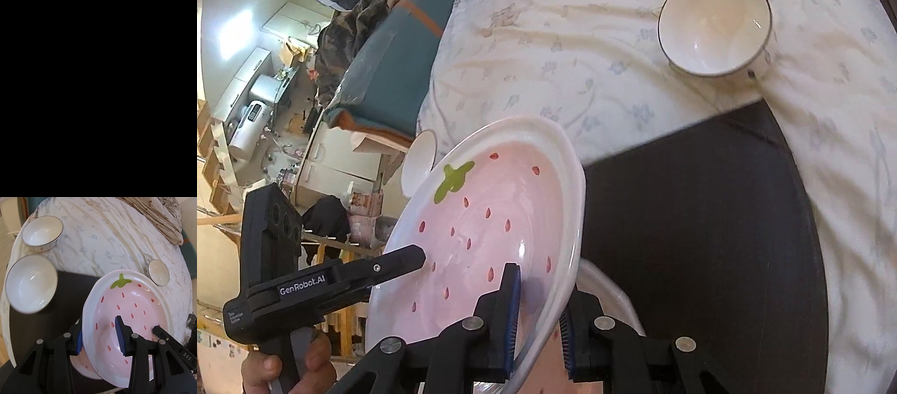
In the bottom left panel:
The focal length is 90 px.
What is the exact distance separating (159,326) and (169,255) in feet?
2.101

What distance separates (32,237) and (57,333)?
10.11 inches

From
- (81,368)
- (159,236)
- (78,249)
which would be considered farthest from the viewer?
(159,236)

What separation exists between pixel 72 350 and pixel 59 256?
9.02 inches

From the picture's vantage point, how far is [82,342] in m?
0.083

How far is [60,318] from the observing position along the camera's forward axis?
19.8 cm

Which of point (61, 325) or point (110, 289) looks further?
point (61, 325)

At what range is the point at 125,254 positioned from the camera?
315 mm

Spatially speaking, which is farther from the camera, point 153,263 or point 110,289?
point 153,263

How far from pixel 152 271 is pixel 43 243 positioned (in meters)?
0.418

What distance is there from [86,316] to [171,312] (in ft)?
1.549

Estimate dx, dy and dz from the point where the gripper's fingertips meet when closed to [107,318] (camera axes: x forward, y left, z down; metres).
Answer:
(0.001, -0.010, 0.001)

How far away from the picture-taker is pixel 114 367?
0.096 meters

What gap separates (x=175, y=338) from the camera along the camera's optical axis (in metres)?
0.356

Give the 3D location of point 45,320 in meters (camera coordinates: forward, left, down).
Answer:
(0.184, 0.122, 0.057)

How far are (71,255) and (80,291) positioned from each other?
104mm

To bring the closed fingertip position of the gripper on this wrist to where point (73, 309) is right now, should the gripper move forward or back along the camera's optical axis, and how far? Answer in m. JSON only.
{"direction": "forward", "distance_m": 0.084}

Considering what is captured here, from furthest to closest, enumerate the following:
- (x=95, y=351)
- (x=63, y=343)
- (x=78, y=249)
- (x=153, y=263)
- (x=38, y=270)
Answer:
1. (x=153, y=263)
2. (x=78, y=249)
3. (x=38, y=270)
4. (x=95, y=351)
5. (x=63, y=343)

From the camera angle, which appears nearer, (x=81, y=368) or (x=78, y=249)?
(x=81, y=368)

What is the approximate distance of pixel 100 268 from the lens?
0.861 feet

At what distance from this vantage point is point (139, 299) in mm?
163

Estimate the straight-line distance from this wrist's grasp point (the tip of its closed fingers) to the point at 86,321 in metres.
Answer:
0.042

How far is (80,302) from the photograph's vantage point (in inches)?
8.79

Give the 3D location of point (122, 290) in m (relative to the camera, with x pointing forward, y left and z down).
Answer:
(0.151, -0.040, -0.008)

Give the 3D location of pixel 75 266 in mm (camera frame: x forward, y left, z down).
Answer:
(232, 61, -75)

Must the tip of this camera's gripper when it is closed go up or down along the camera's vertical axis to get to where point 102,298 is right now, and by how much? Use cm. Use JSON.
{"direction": "up", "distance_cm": 3.0}

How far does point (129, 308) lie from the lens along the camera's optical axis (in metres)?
0.155
